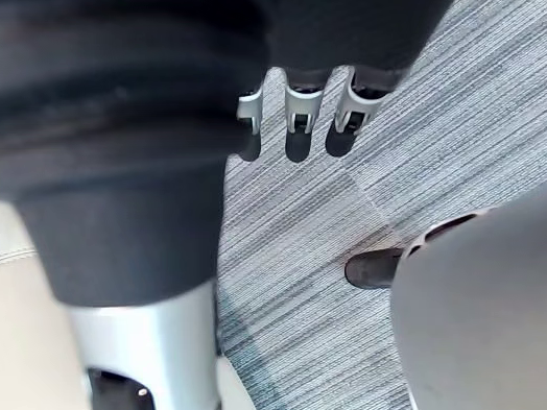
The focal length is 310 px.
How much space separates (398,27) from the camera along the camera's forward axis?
70mm

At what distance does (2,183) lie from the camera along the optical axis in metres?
0.041

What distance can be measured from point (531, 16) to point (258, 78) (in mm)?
773

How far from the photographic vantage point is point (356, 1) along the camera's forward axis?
0.062 m

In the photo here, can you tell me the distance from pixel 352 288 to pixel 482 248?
1.438ft

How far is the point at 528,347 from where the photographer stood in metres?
0.114

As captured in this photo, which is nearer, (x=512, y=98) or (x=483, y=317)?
(x=483, y=317)

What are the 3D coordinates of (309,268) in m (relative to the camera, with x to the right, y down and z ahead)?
(0.067, 0.120, 0.589)

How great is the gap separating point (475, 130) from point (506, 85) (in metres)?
0.096

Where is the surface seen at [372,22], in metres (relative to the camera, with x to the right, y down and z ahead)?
(0.020, -0.037, 0.068)

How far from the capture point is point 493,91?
58.8 cm

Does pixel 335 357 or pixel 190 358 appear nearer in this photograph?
pixel 190 358

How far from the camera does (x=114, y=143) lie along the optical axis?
40 millimetres

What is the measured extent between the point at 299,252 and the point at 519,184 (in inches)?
14.79

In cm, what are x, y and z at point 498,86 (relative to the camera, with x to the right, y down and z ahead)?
(38.8, -20.5, 58.8)

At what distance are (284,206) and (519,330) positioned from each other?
0.515 metres

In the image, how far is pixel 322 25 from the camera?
0.218 feet

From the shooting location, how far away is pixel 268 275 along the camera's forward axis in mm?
602

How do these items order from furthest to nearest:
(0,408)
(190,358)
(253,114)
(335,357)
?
(335,357) > (0,408) > (253,114) > (190,358)

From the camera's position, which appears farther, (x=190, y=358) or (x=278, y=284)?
(x=278, y=284)

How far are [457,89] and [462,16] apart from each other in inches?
5.82

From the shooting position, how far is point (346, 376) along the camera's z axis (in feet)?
1.762

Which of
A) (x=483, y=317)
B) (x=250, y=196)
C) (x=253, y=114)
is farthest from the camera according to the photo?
(x=250, y=196)
